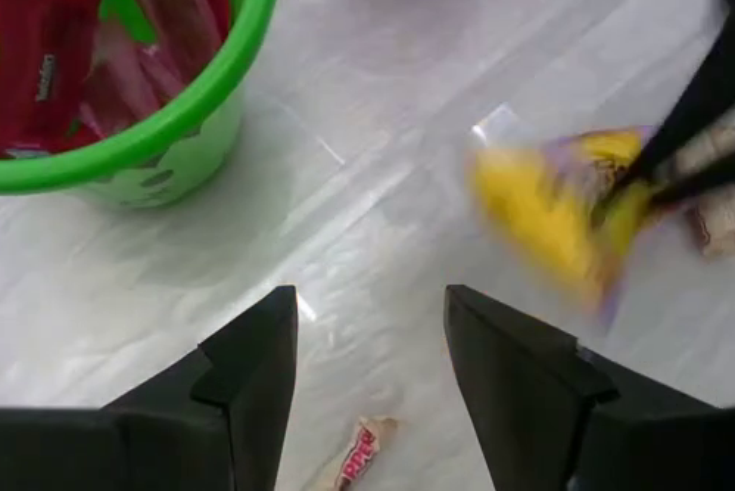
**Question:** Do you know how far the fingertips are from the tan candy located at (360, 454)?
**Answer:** 156 mm.

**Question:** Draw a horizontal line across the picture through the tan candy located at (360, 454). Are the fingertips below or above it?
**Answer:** Above.

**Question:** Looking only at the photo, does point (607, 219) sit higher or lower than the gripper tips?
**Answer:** Higher.

